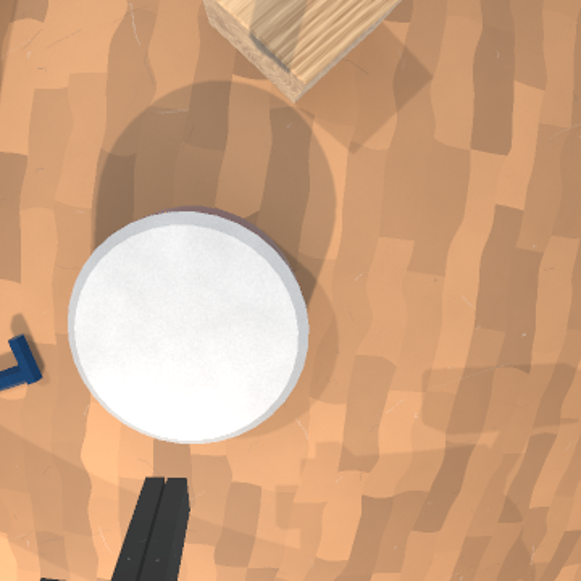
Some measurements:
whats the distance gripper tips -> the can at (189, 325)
69 mm
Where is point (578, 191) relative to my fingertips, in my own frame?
Right 162 mm, up 68 mm and forward 102 mm
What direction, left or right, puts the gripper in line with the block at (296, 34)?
Right
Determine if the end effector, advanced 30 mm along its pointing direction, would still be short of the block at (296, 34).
Yes
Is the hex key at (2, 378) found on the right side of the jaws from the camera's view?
No
